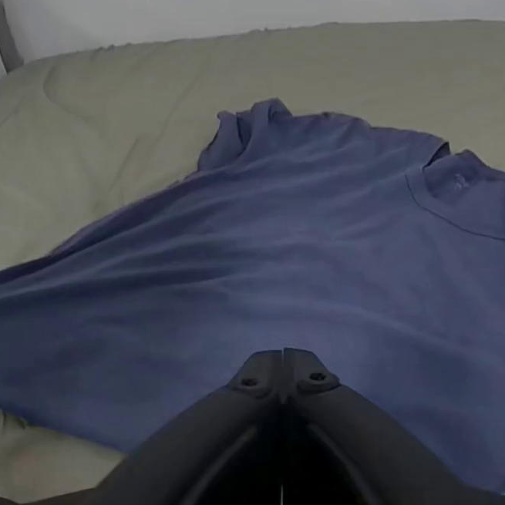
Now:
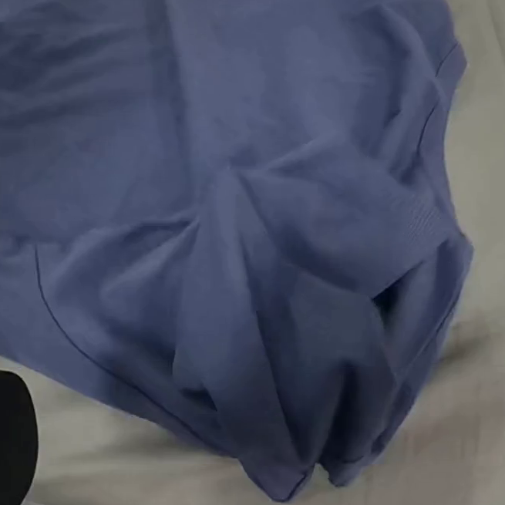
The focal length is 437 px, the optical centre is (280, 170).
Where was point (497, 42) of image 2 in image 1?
out of view
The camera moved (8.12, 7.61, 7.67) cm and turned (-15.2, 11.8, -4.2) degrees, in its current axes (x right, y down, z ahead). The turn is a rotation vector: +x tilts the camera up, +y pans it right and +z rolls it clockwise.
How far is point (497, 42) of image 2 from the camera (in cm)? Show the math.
Same point in image 1: out of view, so can't triangulate
Estimated depth ≈ 34.2 cm
